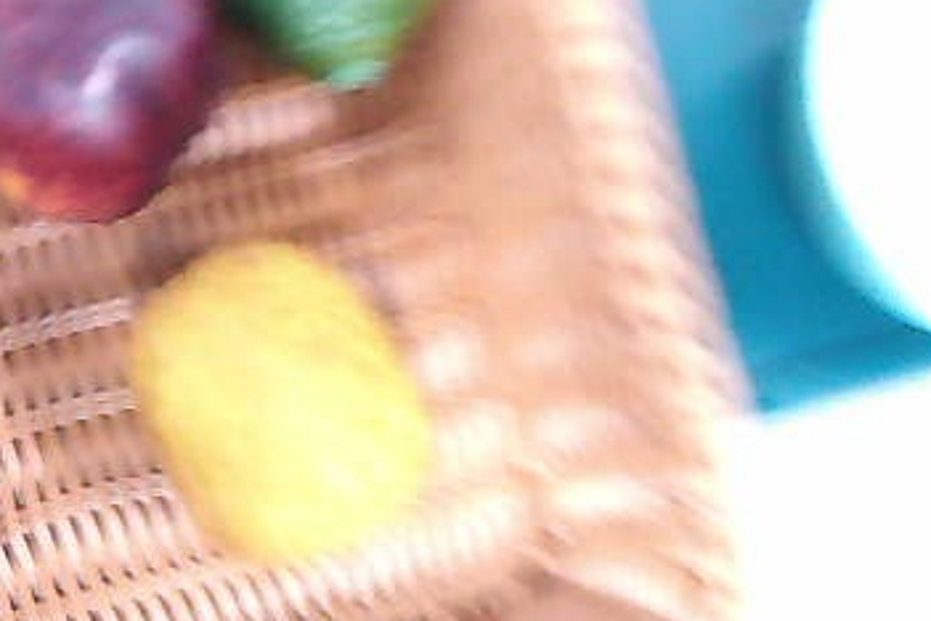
object width the yellowish fruit (m): 0.05
the yellowish fruit camera range (m): 0.24
